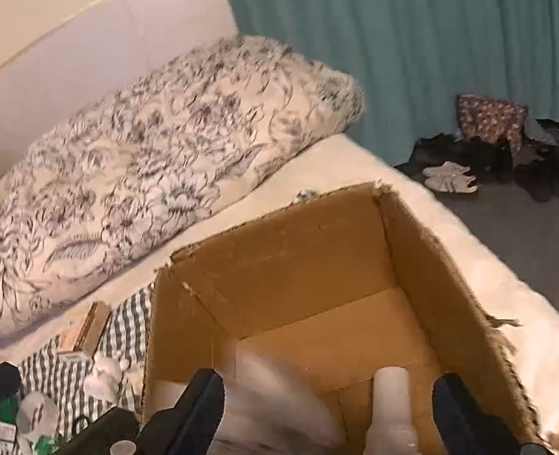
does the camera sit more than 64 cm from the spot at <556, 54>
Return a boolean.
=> True
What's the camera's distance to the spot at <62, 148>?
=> 76.6 cm.
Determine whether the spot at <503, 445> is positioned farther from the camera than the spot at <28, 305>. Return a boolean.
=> False
